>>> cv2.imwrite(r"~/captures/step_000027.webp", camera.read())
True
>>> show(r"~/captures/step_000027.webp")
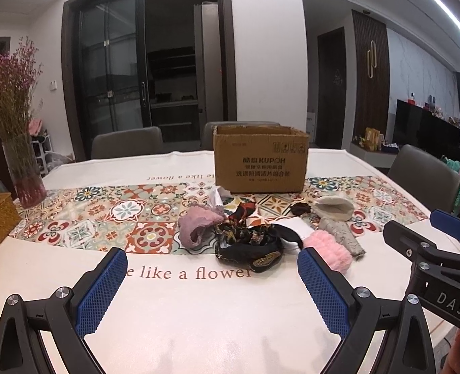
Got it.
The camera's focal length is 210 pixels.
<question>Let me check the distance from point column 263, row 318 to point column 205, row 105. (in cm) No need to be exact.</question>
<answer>180</answer>
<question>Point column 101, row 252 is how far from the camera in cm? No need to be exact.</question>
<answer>33</answer>
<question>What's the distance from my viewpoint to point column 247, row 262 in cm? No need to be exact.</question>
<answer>33</answer>
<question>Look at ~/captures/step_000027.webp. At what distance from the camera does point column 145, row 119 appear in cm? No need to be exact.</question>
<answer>163</answer>
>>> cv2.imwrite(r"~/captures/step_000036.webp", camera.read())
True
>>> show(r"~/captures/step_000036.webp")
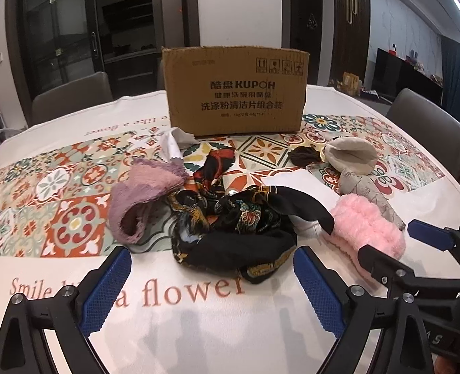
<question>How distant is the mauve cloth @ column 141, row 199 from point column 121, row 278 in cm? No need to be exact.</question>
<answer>9</answer>
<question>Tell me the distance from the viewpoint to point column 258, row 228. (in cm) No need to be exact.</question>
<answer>18</answer>
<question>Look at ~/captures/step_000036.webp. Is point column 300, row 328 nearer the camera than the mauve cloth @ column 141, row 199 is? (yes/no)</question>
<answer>Yes</answer>
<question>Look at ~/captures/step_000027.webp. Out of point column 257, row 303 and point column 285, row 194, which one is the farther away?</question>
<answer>point column 285, row 194</answer>
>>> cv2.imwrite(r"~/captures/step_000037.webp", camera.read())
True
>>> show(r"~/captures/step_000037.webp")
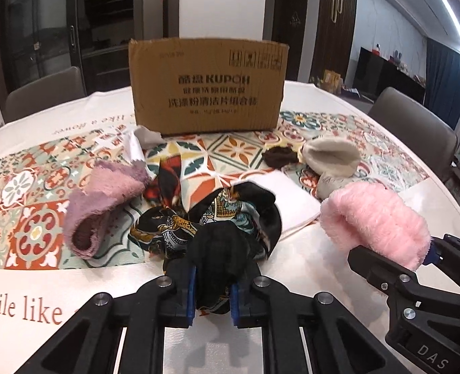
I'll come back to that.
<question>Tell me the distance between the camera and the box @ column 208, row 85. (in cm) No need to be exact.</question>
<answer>27</answer>
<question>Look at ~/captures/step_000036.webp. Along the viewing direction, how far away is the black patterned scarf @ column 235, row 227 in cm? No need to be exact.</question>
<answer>17</answer>
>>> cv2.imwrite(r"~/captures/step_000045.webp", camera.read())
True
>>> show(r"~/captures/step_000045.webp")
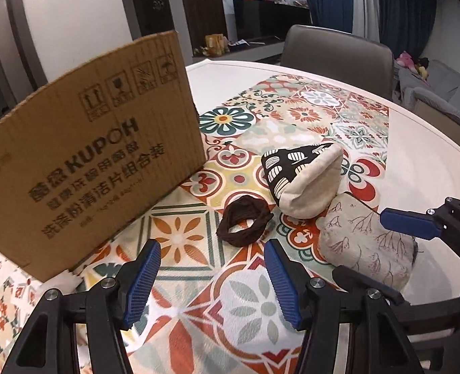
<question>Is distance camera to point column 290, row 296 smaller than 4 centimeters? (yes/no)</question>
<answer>No</answer>
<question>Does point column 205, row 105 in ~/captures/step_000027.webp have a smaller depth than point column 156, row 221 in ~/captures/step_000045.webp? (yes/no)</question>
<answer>No</answer>
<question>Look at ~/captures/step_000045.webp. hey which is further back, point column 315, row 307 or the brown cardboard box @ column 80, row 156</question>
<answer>brown cardboard box @ column 80, row 156</answer>
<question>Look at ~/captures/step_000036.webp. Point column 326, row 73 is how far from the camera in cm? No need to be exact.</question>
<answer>226</answer>
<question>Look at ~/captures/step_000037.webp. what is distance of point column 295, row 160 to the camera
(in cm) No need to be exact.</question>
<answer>27</answer>
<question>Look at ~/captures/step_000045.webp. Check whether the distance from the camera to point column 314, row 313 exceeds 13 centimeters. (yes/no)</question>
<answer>No</answer>
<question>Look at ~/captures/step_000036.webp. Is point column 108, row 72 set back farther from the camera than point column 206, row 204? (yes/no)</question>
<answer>Yes</answer>
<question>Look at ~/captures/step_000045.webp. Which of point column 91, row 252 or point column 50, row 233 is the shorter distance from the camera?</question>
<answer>point column 50, row 233</answer>
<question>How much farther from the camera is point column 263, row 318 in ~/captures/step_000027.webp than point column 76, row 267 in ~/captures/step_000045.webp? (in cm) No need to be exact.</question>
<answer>8</answer>
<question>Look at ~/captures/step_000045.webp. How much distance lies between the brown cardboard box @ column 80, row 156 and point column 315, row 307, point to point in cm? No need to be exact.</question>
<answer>17</answer>
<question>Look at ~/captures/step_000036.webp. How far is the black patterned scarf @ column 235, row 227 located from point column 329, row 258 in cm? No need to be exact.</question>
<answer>10</answer>
